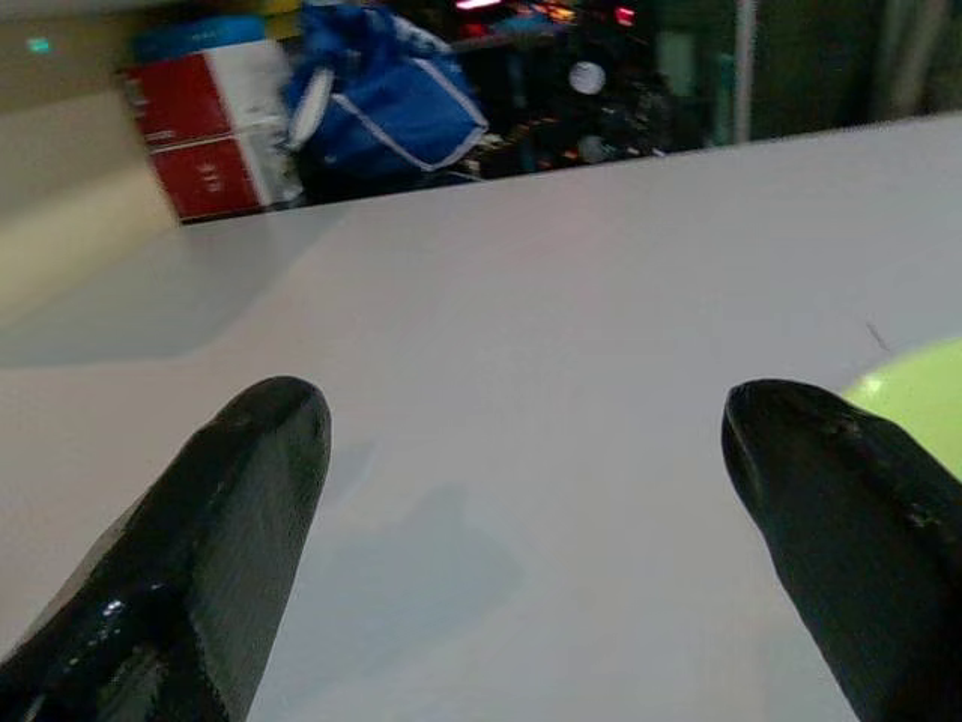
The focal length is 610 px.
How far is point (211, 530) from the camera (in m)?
0.06
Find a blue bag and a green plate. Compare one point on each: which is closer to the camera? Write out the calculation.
Blue bag: pixel (379, 97), depth ~ 89.6 cm
Green plate: pixel (904, 382), depth ~ 28.2 cm
Comparison: 28.2 < 89.6
Answer: green plate
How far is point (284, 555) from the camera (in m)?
0.08
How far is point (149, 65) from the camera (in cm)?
85.2
